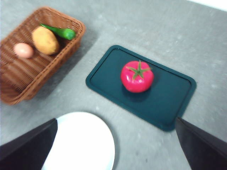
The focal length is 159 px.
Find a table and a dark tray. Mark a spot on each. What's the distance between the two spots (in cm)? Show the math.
Table: pixel (198, 42), depth ≈ 47.6 cm
Dark tray: pixel (173, 96), depth ≈ 40.9 cm
Difference in the image plane ≈ 18.2 cm
Depth difference = 47.6 − 40.9 = 6.7 cm
Distance = √(difference in the image plane² + depth difference²) = √(18.2² + 6.7²) = 19.4 cm
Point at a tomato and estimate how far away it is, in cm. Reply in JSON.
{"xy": [137, 76], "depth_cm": 36.9}
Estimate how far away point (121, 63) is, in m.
0.464
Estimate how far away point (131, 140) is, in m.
0.378
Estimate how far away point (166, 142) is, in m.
0.370
